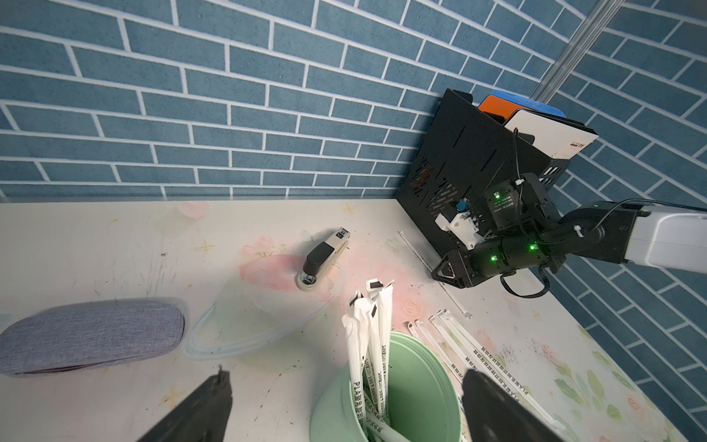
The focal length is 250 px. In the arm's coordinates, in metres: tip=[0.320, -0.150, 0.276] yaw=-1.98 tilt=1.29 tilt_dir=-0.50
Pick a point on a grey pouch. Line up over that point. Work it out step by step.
Grey pouch: at (87, 336)
Spot straight below the gripper: below the picture
Offset right in the picture ≈ -0.222 m
Offset up in the picture ≈ 0.091 m
Picture right, in the arm's axes = (cos(yaw), sin(yaw)) = (cos(-1.98), sin(-1.98)) = (-0.398, -0.917)
Picture up, in the arm's axes = (-sin(yaw), cos(yaw)) = (0.917, -0.398)
Move = offset right × picture right + offset up × picture up = -0.222 × (-0.398, -0.917) + 0.091 × (0.917, -0.398) = (0.172, 0.167) m
Goal = tip + move = (0.320, -0.150) + (0.172, 0.167) = (0.492, 0.017) m
Distance to move = √(0.172² + 0.167²) = 0.240 m
Lined up before moving (within 0.02 m)? 0.240 ≥ 0.02, so no
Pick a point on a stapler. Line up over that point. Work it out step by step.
Stapler: at (325, 255)
Spot straight below the gripper: below the picture
Offset right in the picture ≈ 0.030 m
Offset up in the picture ≈ 0.246 m
Picture right, in the arm's axes = (cos(yaw), sin(yaw)) = (cos(-1.98), sin(-1.98)) = (-0.398, -0.917)
Picture up, in the arm's axes = (-sin(yaw), cos(yaw)) = (0.917, -0.398)
Move = offset right × picture right + offset up × picture up = 0.030 × (-0.398, -0.917) + 0.246 × (0.917, -0.398) = (0.214, -0.125) m
Goal = tip + move = (0.320, -0.150) + (0.214, -0.125) = (0.534, -0.275) m
Distance to move = √(0.214² + (-0.125)²) = 0.248 m
Lined up before moving (within 0.02 m)? 0.248 ≥ 0.02, so no
